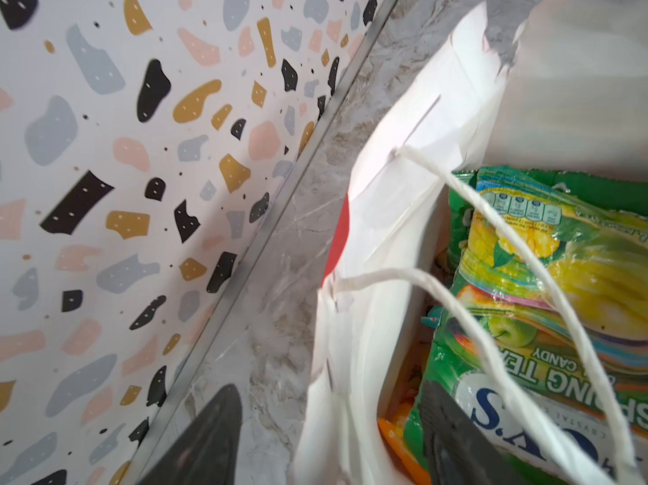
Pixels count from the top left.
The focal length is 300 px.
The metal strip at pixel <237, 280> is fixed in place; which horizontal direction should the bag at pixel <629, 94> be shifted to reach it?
Left
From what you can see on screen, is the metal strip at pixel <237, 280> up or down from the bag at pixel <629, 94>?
Down
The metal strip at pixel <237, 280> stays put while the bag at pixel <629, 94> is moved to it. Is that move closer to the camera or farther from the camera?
Farther
